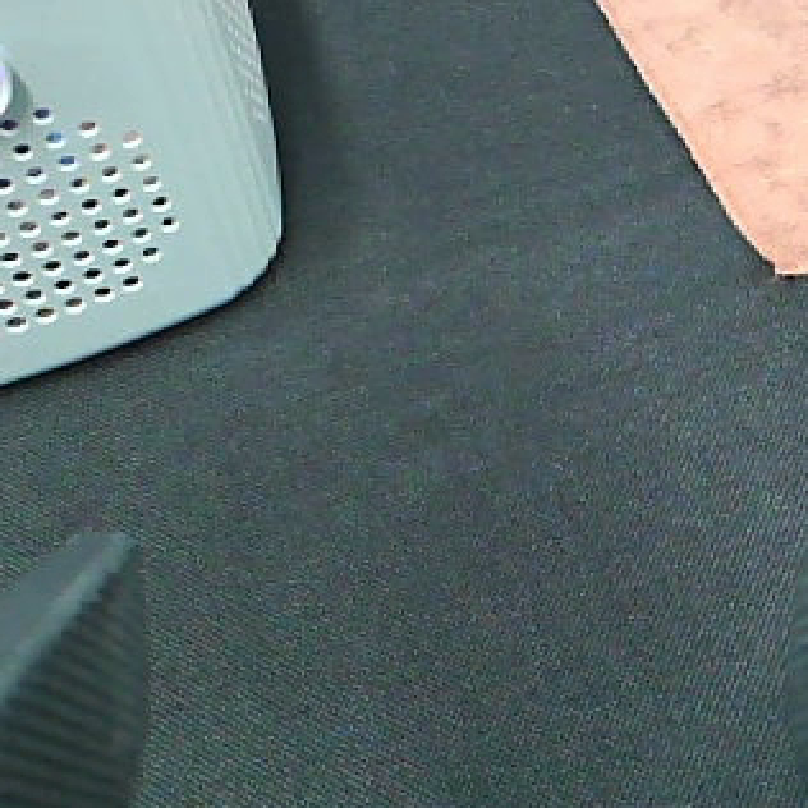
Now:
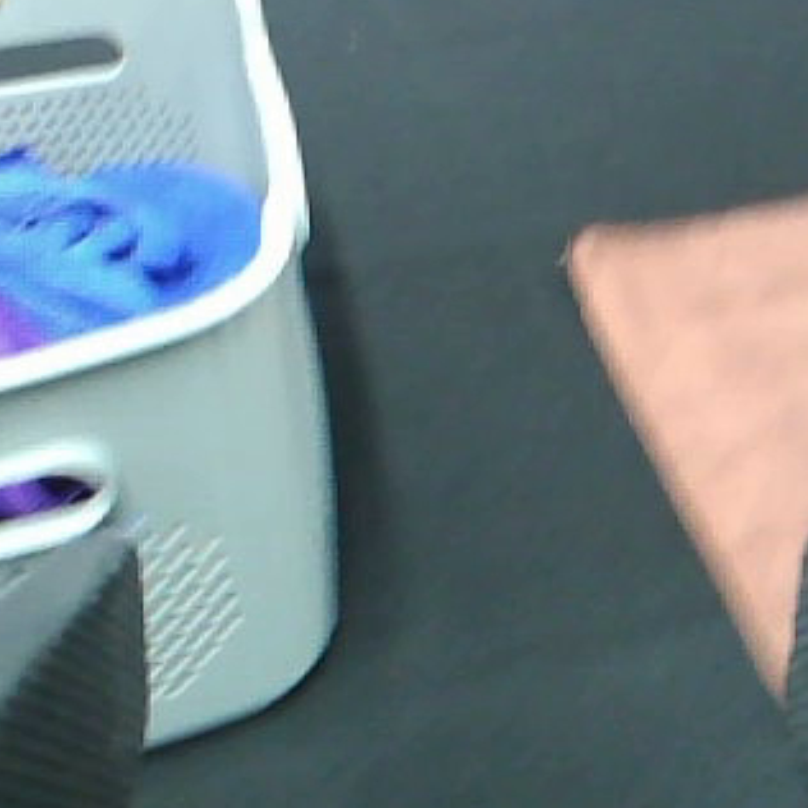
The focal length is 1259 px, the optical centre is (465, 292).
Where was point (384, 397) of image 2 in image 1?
[321, 1]
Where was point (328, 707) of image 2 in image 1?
[287, 305]
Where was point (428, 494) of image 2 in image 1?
[375, 95]
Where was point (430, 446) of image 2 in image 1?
[374, 46]
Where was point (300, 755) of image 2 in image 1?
[263, 351]
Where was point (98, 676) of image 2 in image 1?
on the gripper
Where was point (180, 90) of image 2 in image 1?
out of view
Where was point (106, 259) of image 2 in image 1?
out of view
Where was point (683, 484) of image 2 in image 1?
[644, 61]
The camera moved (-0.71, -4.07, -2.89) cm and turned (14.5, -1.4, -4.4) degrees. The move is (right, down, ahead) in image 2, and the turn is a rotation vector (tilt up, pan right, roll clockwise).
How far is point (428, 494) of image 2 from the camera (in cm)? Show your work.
In image 1: (375, 95)
Lens distortion: small
Without the rotation = (375, 95) rotated by (-14.5, 1.4, 4.4) degrees = (410, 410)
Shift in y = 410 - 494 = -84 px
Pixels from centre = 410 - 292 = 118 px
Depth = (focal length · move down - pixels from centre · move ahead) / shift = (1259 · (-4.07) - 118 · (-2.89)) / (-84) = (-5124.13 - (-341.02)) / (-84) = -4783.11 / (-84) = 56.9 cm
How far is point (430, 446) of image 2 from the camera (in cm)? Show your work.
In image 1: (374, 46)
Lens distortion: small
Without the rotation = (374, 46) rotated by (-14.5, 1.4, 4.4) degrees = (413, 363)
Shift in y = 363 - 446 = -83 px
Pixels from centre = 363 - 292 = 71 px
Depth = (focal length · move down - pixels from centre · move ahead) / shift = (1259 · (-4.07) - 71 · (-2.89)) / (-83) = (-5124.13 - (-205.19)) / (-83) = -4918.94 / (-83) = 59.3 cm
